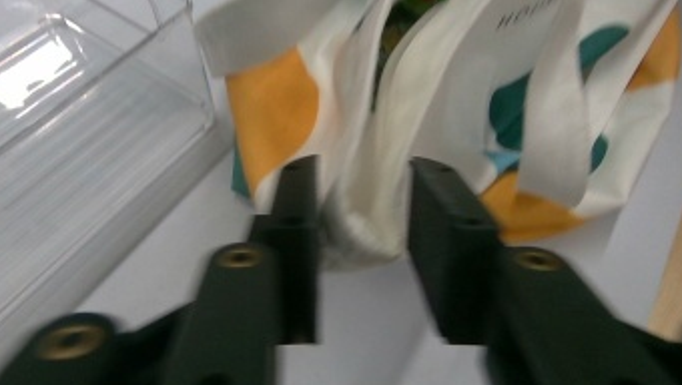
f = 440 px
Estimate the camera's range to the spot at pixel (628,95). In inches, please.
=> 10.6 inches
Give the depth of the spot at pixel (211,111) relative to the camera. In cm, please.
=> 26.7 centimeters
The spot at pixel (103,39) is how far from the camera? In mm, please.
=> 291 millimeters
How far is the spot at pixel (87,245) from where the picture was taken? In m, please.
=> 0.216 meters
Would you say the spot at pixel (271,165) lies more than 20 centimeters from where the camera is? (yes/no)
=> no
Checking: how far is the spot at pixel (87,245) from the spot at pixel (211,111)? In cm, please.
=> 10.4 centimeters
